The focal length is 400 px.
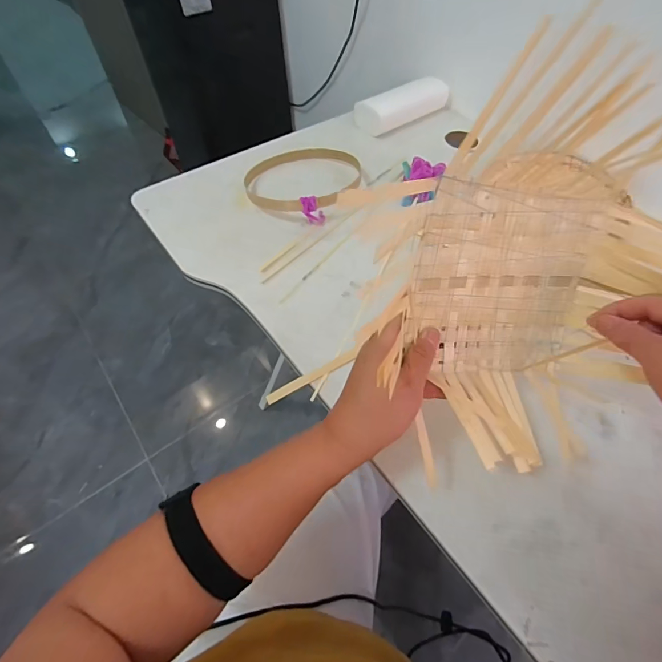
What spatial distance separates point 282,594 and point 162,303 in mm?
1146

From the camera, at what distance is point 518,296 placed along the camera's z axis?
1.118 feet

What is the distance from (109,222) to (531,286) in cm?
164.2

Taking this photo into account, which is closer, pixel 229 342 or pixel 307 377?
pixel 307 377

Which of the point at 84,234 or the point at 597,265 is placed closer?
the point at 597,265

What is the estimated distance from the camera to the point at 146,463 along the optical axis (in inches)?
44.66

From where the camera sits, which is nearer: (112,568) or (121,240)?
(112,568)

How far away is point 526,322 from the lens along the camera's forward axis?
1.144 ft

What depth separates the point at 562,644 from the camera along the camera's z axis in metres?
0.302

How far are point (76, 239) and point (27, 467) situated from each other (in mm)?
1144

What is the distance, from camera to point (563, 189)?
295mm

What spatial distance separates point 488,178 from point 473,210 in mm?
24

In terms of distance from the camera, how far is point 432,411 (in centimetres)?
38.8

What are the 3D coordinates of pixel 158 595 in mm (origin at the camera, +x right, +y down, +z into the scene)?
(-110, 171, 280)

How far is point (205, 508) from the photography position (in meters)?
0.298

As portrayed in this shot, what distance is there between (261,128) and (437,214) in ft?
3.497

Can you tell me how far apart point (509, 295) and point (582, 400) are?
0.158 meters

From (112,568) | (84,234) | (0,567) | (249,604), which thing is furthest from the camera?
(84,234)

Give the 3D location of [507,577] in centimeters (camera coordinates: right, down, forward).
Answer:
(14.5, 19.8, 32.9)

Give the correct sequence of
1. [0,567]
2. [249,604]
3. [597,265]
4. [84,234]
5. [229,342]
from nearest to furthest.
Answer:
[597,265]
[249,604]
[0,567]
[229,342]
[84,234]

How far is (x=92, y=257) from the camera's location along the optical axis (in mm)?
1540

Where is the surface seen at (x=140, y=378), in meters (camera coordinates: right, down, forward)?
(-0.581, 0.140, 1.294)

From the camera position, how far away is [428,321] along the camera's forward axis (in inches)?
12.65
